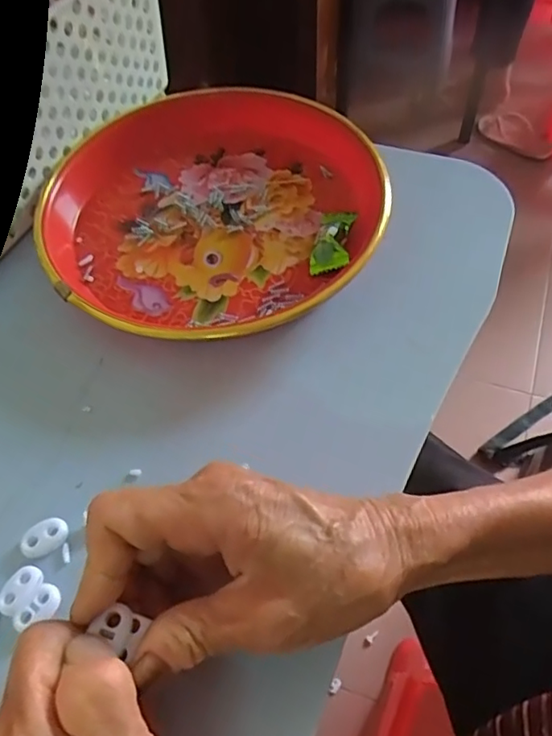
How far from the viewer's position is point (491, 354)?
1.20 metres

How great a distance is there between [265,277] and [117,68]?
194 millimetres

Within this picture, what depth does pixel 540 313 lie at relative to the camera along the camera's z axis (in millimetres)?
1287

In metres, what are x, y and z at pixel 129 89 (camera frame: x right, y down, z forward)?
(-0.108, -0.204, 0.421)

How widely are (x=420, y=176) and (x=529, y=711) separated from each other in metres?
0.36

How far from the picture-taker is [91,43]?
0.37m

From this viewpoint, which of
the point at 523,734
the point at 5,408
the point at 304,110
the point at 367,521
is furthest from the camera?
the point at 304,110

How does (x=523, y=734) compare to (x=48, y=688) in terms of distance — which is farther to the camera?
(x=523, y=734)

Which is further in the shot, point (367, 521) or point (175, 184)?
point (175, 184)

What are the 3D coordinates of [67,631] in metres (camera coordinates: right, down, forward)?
(-0.072, 0.091, 0.197)

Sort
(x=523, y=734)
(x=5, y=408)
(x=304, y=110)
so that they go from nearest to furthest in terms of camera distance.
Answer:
(x=5, y=408) < (x=523, y=734) < (x=304, y=110)

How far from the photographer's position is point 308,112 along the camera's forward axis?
40.3 centimetres

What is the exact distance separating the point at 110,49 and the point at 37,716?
1.281 ft

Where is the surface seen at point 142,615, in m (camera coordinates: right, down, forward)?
(-0.049, 0.091, 0.210)

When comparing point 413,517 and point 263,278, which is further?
point 263,278

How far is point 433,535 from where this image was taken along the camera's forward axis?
22.2cm

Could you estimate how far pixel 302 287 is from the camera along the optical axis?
1.140ft

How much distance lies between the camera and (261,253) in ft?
1.20

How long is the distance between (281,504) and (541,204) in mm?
1500

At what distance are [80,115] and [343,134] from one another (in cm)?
17.9

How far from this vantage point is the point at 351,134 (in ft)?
1.27

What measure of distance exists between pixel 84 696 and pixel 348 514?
4.16 inches

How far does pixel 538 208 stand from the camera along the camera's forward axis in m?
1.47
